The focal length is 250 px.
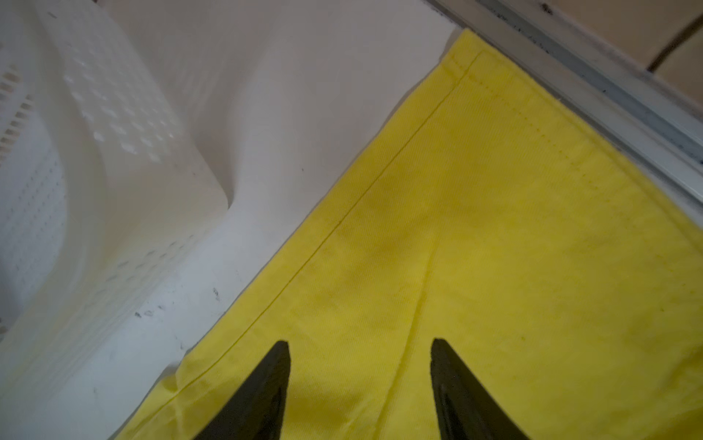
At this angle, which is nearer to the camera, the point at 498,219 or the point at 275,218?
the point at 498,219

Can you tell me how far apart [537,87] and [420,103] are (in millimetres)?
62

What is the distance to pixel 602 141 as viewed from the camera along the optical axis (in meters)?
0.126

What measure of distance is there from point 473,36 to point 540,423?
20.4 centimetres

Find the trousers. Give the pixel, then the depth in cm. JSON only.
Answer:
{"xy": [494, 247], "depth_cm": 13.8}

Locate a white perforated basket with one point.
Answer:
(113,114)

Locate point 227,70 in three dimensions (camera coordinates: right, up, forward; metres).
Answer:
(-0.098, 0.105, 0.189)

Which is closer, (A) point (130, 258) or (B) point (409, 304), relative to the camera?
(A) point (130, 258)

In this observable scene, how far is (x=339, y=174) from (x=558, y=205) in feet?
0.410

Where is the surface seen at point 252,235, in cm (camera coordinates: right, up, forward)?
(-7.7, -1.3, 18.3)

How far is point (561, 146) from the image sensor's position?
131mm

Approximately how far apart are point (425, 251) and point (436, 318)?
0.038m

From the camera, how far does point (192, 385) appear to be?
0.648 feet

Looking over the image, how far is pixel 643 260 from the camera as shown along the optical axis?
0.396 feet

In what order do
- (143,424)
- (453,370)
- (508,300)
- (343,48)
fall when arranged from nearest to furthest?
1. (453,370)
2. (508,300)
3. (343,48)
4. (143,424)

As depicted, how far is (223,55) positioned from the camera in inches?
7.48

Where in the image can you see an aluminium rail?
(609, 80)

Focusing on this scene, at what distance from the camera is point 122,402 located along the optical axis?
221mm

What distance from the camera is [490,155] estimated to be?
0.459ft

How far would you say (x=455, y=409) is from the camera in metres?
0.076
